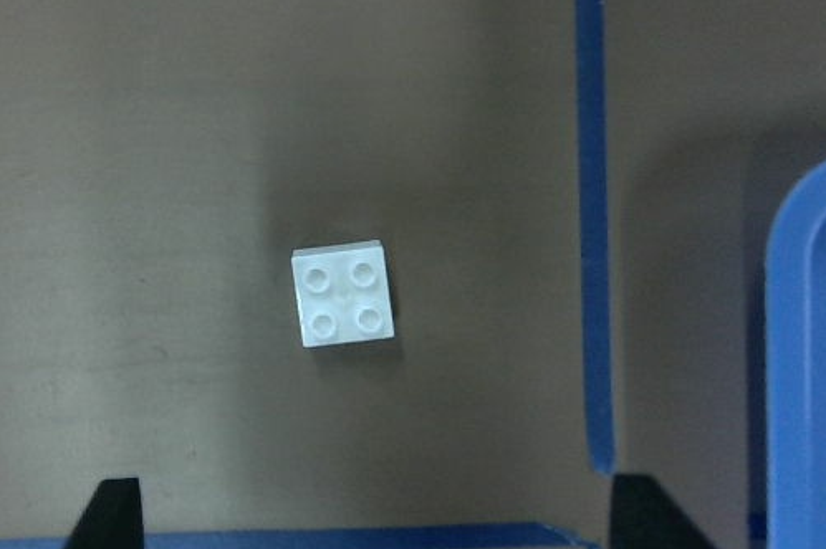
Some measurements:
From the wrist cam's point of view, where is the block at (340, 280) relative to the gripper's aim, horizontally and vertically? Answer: Left: 0.6cm, up: 2.1cm
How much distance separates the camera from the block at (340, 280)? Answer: Approx. 26.3cm
